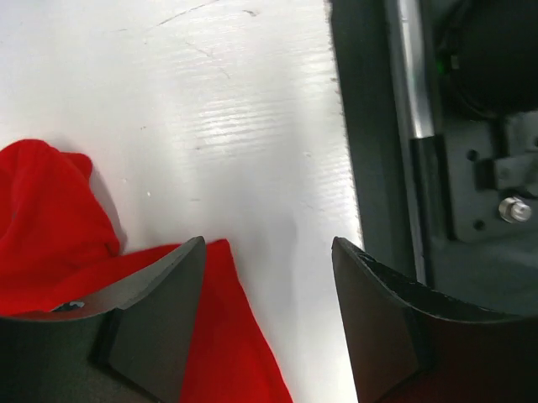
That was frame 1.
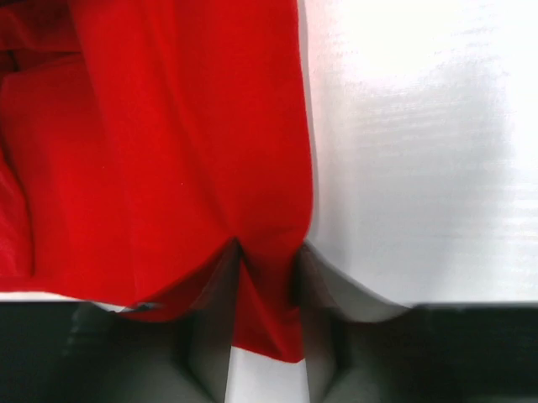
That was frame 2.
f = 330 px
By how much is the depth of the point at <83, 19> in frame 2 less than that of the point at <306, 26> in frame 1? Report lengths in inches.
1.4 inches
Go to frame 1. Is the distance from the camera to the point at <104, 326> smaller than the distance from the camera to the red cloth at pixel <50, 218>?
Yes
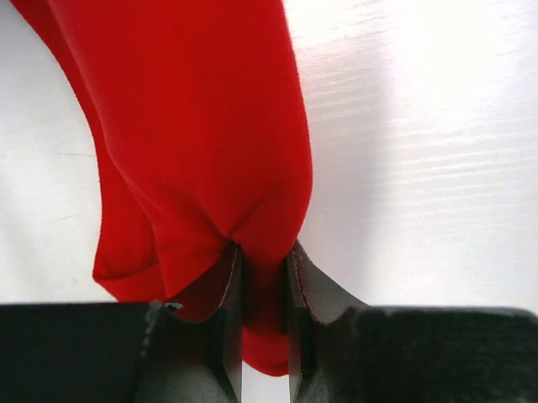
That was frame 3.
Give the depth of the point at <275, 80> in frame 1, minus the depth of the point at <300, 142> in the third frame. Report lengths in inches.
2.1 inches
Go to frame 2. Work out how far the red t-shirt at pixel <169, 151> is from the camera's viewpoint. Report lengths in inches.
5.8 inches
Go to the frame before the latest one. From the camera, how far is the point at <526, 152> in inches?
4.2 inches
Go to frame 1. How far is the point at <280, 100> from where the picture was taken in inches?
6.9 inches
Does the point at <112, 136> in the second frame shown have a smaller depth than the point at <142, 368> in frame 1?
No
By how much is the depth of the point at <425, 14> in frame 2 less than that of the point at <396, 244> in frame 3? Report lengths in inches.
2.0 inches
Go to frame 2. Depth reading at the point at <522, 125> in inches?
4.1 inches
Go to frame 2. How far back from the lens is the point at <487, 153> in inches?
4.3 inches
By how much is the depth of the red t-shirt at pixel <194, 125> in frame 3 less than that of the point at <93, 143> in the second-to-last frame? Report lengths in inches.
1.9 inches
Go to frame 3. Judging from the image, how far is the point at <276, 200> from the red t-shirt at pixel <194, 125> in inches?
1.6 inches
